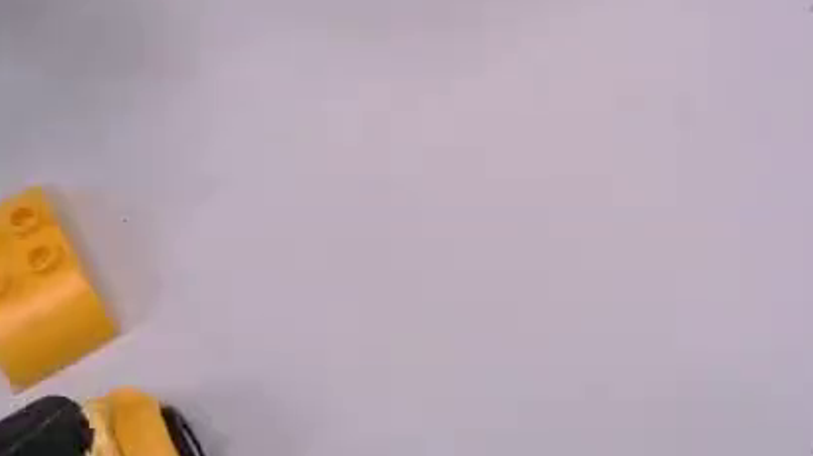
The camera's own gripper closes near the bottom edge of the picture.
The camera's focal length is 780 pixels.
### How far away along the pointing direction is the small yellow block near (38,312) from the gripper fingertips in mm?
About 110 mm.

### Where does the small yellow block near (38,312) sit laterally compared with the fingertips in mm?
Left: 122 mm.

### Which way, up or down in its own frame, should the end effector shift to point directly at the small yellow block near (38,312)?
Down.

